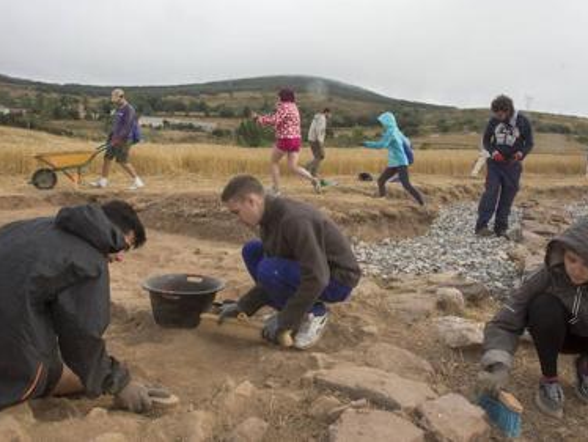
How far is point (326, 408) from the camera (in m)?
2.79
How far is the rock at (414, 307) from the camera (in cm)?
449.2
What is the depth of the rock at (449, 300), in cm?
459.8
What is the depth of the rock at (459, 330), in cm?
380.8
